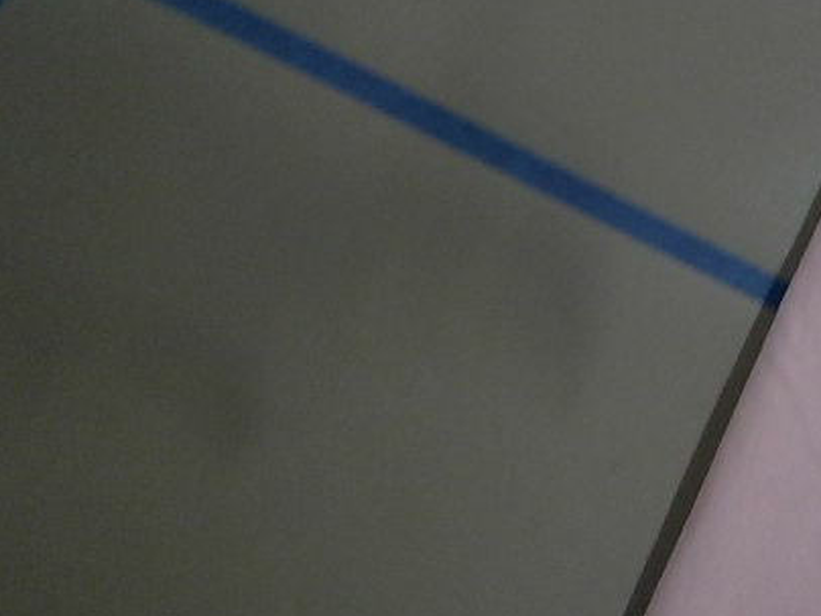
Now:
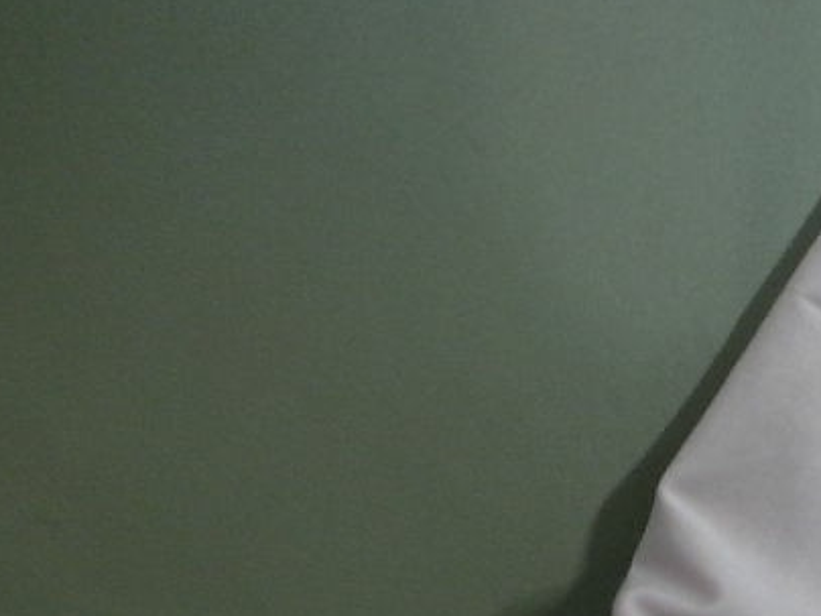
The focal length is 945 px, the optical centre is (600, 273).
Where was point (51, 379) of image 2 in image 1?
out of view
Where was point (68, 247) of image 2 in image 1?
out of view
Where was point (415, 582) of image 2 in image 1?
out of view
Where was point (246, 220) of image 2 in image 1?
out of view
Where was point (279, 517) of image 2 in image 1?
out of view
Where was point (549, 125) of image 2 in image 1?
out of view
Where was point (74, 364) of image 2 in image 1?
out of view
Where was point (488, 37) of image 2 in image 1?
out of view
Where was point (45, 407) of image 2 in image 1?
out of view
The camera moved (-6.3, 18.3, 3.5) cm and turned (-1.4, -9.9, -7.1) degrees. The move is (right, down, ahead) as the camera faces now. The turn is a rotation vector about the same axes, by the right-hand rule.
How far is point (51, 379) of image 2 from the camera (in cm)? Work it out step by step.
In image 1: out of view, so can't triangulate
Depth by eye ≈ 18.0 cm
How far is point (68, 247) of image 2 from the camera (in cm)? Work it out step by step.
In image 1: out of view, so can't triangulate
Depth by eye ≈ 18.4 cm
